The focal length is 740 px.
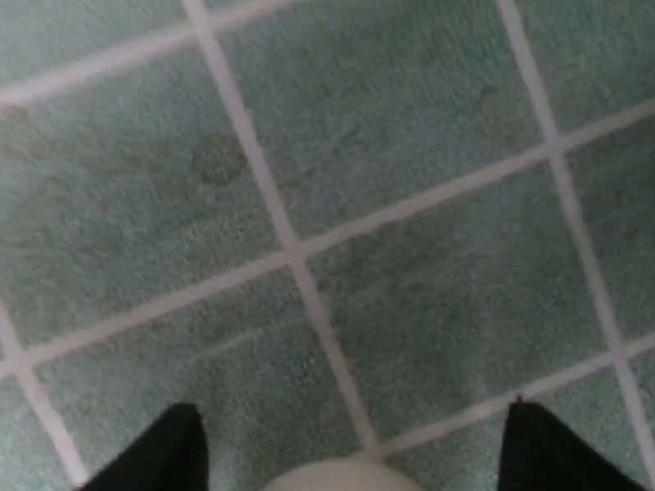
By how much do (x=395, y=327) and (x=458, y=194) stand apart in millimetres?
26

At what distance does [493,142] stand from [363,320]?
0.038m

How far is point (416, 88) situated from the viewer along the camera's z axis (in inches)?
4.95

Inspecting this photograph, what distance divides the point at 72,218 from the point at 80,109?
0.058 feet

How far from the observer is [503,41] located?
126 mm

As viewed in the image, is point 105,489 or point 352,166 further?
point 352,166

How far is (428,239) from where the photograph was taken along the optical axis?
128 mm

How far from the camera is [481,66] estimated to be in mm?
126

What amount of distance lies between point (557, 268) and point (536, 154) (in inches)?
0.79

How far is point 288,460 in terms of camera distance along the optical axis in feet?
0.425

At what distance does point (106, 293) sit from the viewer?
12.5 cm

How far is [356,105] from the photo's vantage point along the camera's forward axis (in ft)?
0.411

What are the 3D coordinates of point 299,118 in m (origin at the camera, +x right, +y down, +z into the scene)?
(-0.005, -0.021, 0.125)

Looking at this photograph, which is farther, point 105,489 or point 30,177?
point 30,177

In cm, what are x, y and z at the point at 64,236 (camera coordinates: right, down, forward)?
(-4.3, -0.2, 12.4)

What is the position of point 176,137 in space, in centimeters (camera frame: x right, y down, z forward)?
(-2.5, -1.8, 12.4)

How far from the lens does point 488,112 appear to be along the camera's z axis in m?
0.127

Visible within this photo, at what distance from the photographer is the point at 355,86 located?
0.410 feet

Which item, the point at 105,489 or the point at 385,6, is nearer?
the point at 105,489

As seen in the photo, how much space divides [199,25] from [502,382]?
80 millimetres
